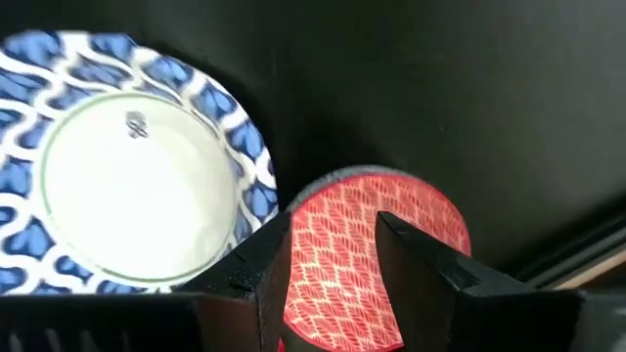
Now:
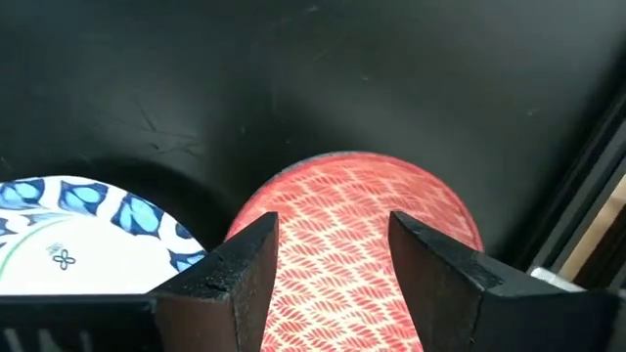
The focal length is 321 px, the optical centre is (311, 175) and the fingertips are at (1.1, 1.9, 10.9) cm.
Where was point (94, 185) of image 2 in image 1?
[229, 97]
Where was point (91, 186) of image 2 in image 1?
[227, 96]
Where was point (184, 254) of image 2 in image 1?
[265, 185]
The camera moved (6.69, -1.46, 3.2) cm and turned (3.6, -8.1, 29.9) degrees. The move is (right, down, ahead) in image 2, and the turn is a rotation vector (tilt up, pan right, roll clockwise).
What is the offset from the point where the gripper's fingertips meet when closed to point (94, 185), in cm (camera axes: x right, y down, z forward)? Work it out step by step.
Same point in image 1: (229, 97)
Lens distortion: small
Without the rotation = (229, 97) rotated by (-3.6, 8.1, -29.9) degrees = (253, 157)
Shift in x = 253 − 94 = 159 px
Pixels from centre = 253 − 311 = -58 px
Depth = (focal length × move right − pixels from centre × move ahead) / shift = (321 × 6.69 − (-58) × 3.2) / 159 = (2147.49 − (-185.6)) / 159 = 2333.09 / 159 = 14.7 cm
Right of the camera ≈ -10.1 cm
Down from the camera ≈ 0.4 cm
From the fingertips = (right, down, depth) − fingertips = (-10.1, 0.4, 14.7) − (1.1, 1.9, 10.9) = (-11.2, -1.5, 3.8) cm
Between the fingers? no
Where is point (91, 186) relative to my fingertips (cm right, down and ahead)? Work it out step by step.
Same point in image 1: (227, 96)
Lens distortion: small
Without the rotation = (227, 96) rotated by (-3.6, 8.1, -29.9) degrees = (251, 157)
Shift in x = 251 − 91 = 160 px
Pixels from centre = 251 − 311 = -60 px
Depth = (focal length × move right − pixels from centre × move ahead) / shift = (321 × 6.69 − (-60) × 3.2) / 160 = (2147.49 − (-192)) / 160 = 2339.49 / 160 = 14.6 cm
Right of the camera ≈ -10.2 cm
Down from the camera ≈ 0.5 cm
From the fingertips = (right, down, depth) − fingertips = (-10.2, 0.5, 14.6) − (1.1, 1.9, 10.9) = (-11.3, -1.4, 3.7) cm
Between the fingers? no
